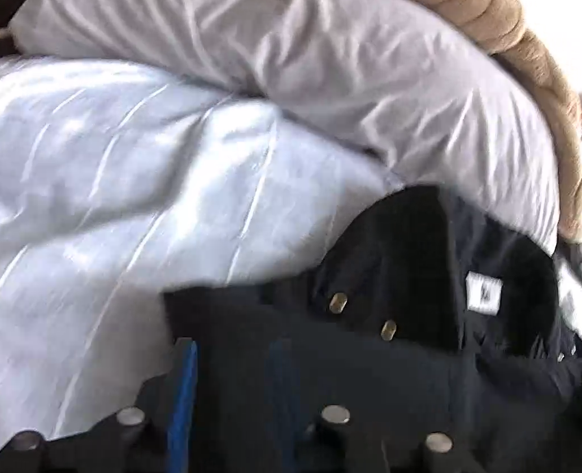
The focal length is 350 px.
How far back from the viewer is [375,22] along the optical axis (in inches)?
12.73

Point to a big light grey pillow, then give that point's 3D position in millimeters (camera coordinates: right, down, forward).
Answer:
(274, 37), at (-9, -213, 330)

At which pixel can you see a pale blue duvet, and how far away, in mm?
(77,224), 212 mm

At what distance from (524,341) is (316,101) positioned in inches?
13.20

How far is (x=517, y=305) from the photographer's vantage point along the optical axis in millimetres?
317

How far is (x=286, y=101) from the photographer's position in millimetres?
373

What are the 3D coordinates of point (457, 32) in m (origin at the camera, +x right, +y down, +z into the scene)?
(0.227, -0.265, 0.360)

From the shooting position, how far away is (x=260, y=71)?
0.353 meters

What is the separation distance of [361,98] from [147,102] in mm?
220

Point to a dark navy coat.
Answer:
[404, 359]

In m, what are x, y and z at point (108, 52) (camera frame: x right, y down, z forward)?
(-0.201, -0.223, 0.328)

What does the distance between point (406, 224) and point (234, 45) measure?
0.254 m

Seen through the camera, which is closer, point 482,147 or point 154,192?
point 154,192

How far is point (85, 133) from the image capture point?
0.822 feet

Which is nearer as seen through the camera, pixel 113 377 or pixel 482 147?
pixel 113 377

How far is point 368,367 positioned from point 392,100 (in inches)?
11.22

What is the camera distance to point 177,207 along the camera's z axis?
0.243 metres

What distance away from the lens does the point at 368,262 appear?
10.15 inches

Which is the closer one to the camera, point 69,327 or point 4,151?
point 69,327

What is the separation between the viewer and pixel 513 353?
0.921 ft

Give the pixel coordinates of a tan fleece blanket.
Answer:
[483, 3]
